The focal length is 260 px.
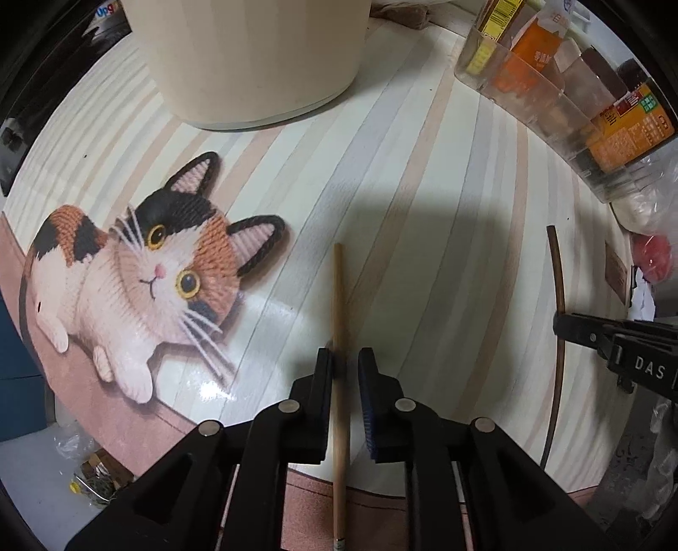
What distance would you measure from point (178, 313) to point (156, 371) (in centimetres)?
3.8

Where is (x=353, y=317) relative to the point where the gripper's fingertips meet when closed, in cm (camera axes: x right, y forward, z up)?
(0.7, 0.1, 2.0)

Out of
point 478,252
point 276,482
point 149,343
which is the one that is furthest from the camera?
point 478,252

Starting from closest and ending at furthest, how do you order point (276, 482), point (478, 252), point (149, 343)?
point (276, 482)
point (149, 343)
point (478, 252)

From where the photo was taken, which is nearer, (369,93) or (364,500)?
(364,500)

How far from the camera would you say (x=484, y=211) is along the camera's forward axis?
0.489ft

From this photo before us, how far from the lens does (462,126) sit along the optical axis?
15.8 cm

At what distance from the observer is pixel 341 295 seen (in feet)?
0.435

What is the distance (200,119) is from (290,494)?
0.238 m

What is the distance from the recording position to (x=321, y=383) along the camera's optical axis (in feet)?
0.302

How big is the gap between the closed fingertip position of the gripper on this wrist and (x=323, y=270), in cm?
4.5

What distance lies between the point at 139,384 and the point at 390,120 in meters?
0.237

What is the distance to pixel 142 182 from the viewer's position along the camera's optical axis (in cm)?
12.8

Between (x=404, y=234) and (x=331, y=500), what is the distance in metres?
0.164

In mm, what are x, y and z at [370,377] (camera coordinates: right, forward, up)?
(12, 96, -35)

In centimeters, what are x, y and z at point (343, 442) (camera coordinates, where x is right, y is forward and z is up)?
(0.1, 12.2, -8.3)

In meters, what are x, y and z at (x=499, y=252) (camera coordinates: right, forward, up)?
(0.104, 0.146, 0.023)

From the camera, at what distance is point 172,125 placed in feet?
0.443

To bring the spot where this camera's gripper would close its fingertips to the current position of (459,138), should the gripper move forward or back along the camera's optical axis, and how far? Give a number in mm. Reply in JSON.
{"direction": "forward", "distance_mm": 25}

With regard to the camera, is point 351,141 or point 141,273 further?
point 351,141

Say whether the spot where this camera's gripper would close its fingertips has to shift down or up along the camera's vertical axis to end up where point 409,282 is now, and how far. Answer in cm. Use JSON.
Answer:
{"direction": "up", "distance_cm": 3.7}

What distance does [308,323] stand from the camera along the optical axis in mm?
129

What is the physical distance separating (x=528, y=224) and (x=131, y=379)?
0.290 metres

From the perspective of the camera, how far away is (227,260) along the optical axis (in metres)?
0.128

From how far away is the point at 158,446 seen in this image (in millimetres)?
109

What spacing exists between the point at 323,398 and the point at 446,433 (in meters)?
0.044

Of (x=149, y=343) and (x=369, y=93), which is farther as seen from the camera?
(x=369, y=93)
